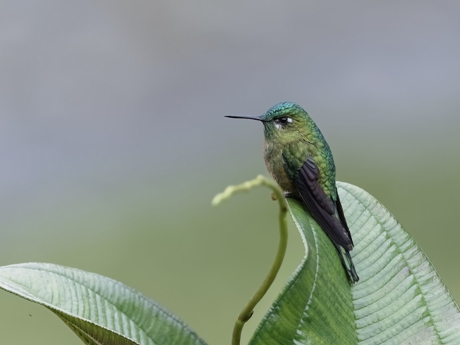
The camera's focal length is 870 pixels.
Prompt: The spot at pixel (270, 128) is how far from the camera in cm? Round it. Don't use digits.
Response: Thirty-eight centimetres.

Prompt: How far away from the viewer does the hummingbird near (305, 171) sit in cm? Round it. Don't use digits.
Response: Thirty-six centimetres.

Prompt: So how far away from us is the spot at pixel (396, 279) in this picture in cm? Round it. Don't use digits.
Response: Twenty-eight centimetres.

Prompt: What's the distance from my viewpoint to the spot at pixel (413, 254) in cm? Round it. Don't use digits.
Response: Twenty-eight centimetres.

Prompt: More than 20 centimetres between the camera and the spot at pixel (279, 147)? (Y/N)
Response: Y.

